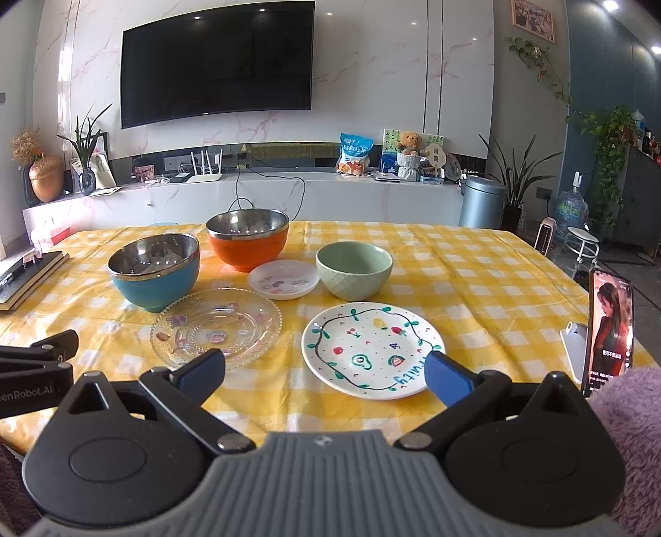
Measure how far the spot at pixel x=471, y=140 and the spot at pixel x=104, y=124 are from each other.
A) 0.77 m B) 1.40 m C) 2.54 m D) 4.63 m
-> C)
At what distance from the camera does the spot at pixel x=333, y=408 appear?
A) 0.10 m B) 0.16 m C) 0.26 m
-> C)
Depth estimate for the spot at pixel x=417, y=115, please.
A) 1.70 m B) 0.84 m
-> A)
What's the camera depth reading for the spot at pixel x=104, y=124?
A) 0.35 m B) 1.55 m C) 3.24 m D) 0.74 m
-> B)
which one is more distant the spot at pixel x=220, y=82 or the spot at pixel x=343, y=339
A) the spot at pixel x=343, y=339 B) the spot at pixel x=220, y=82
-> B)
Is the separation between the spot at pixel x=539, y=169 and the camera under 4.2 m?
A) No B) Yes
-> B)
How far is the spot at pixel x=539, y=169 away from the spot at pixel x=343, y=339?
A) 0.51 m B) 2.41 m C) 1.11 m
-> B)
Does the spot at pixel x=471, y=140 sit beyond the 4 m mark from the camera?
A) No B) Yes
-> A)
